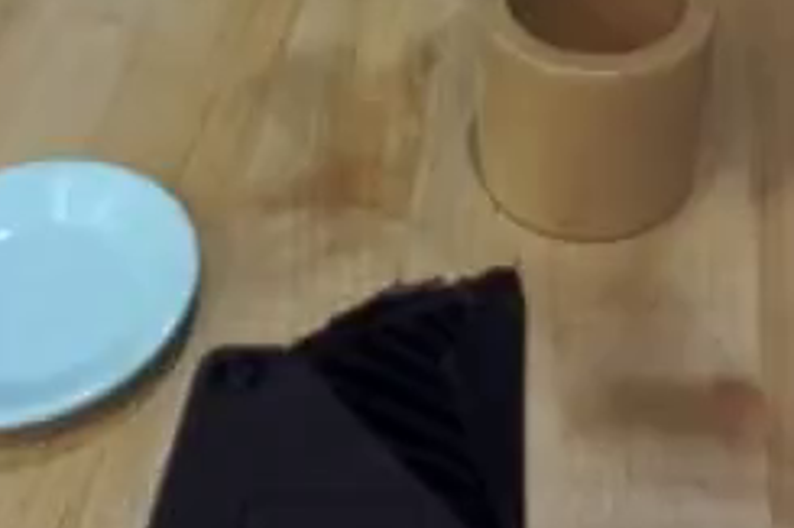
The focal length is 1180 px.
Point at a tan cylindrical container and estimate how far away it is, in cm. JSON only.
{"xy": [597, 82], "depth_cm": 26.5}
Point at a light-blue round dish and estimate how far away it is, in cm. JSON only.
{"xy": [30, 293], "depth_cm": 28.5}
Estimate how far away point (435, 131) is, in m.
0.329
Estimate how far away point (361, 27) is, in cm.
35.9
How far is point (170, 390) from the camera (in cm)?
27.2
